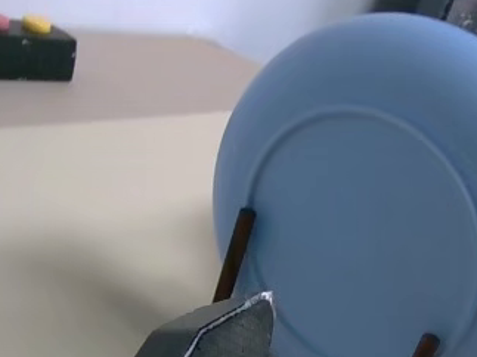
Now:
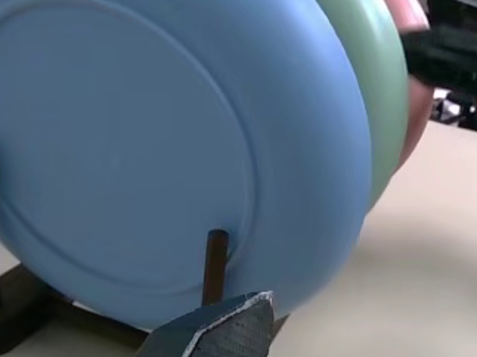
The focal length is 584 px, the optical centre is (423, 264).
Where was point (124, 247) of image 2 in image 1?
[339, 326]
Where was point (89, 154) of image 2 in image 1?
[338, 242]
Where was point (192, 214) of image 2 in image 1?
[411, 313]
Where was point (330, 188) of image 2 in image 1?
out of view
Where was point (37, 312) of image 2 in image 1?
out of view
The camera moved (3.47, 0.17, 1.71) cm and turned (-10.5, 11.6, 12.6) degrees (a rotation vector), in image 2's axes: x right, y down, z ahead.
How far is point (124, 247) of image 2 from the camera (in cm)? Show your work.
In image 1: (339, 326)
Lens distortion: small
With the camera's turn undone = (339, 326) rotated by (10.5, -11.6, -12.6) degrees = (219, 251)
Parallax in x = 219 - 124 = 95 px
Pixels from centre = 219 - 423 = -204 px
Depth = (focal length * move right - pixels from centre * move ahead) / parallax = (584 * 3.47 - (-204) * 1.71) / 95 = (2026.48 - (-348.84)) / 95 = 2375.32 / 95 = 25.0 cm
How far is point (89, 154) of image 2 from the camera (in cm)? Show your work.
In image 1: (338, 242)
Lens distortion: too large to triangulate
Estimated depth: about 22.0 cm
